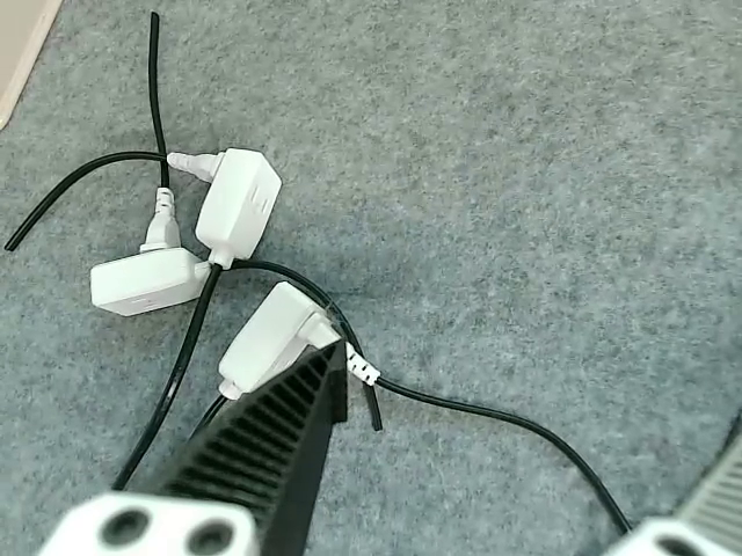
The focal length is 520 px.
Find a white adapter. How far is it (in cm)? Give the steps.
Pixel: (246, 184)
Endpoints: (218, 155), (255, 250)
Apparent size = √((255 − 218)² + (250 − 155)²) = 102 px
Actual size ≈ 4.9 cm
Depth = focal length × actual size ÷ apparent size = 520 × 4.9 ÷ 102 = 25.0 cm
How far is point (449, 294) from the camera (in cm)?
23.7
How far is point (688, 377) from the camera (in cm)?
20.7
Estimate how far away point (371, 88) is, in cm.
27.4
